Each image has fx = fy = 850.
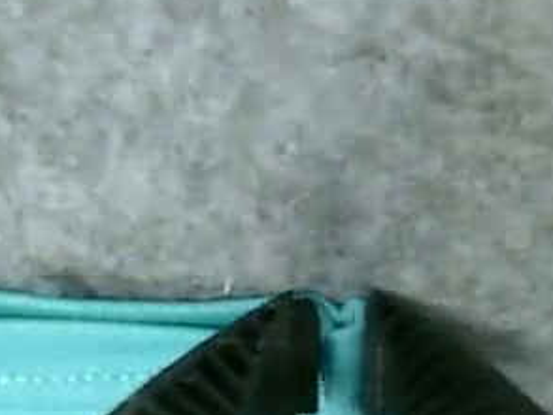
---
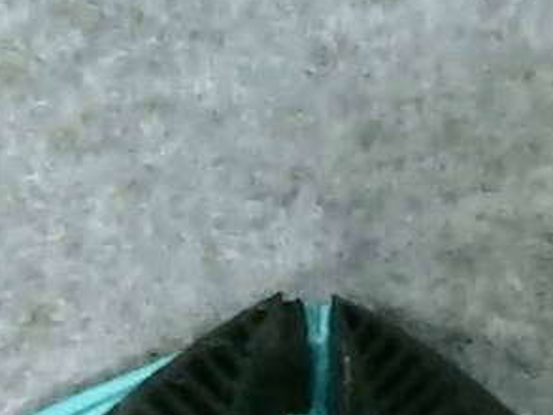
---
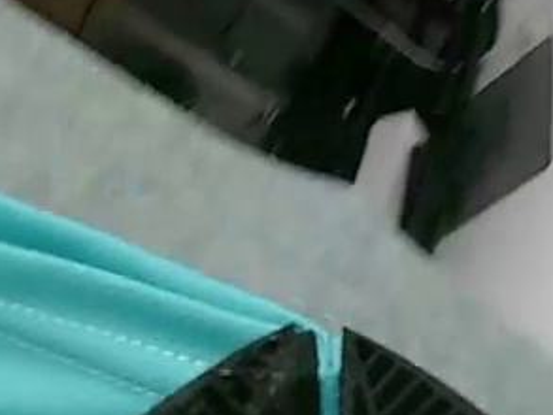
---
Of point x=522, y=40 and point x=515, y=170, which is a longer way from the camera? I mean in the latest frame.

point x=522, y=40

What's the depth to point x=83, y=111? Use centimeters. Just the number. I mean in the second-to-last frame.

14.4

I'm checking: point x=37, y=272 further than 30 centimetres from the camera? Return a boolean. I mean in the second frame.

false

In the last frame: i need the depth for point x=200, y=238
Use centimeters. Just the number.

36.0

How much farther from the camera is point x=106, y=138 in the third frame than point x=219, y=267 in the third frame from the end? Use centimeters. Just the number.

23.8

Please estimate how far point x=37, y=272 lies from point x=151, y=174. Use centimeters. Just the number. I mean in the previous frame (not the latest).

2.7

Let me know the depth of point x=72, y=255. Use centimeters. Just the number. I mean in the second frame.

14.8

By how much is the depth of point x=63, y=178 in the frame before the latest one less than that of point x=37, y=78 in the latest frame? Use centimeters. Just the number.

22.4

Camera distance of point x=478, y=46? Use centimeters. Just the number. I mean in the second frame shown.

12.7

